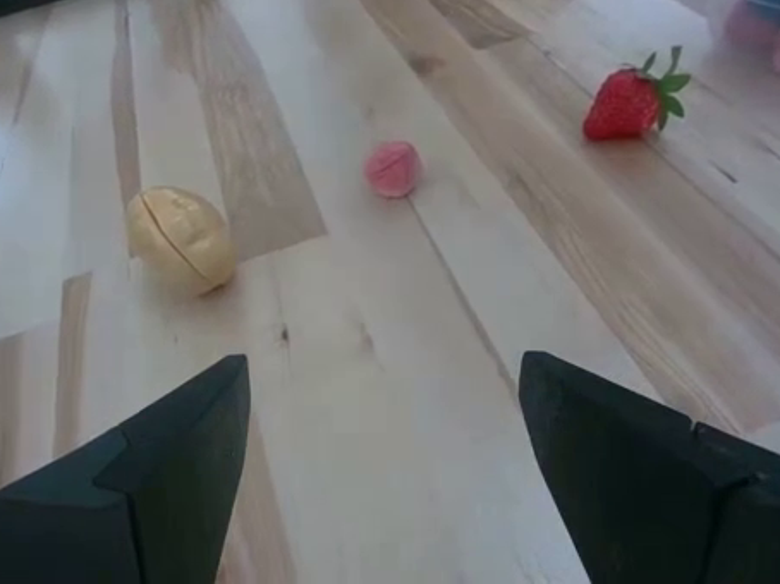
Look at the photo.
- The red green-leafed strawberry or the small pink ball: which one is nearer the fingertips?
- The small pink ball
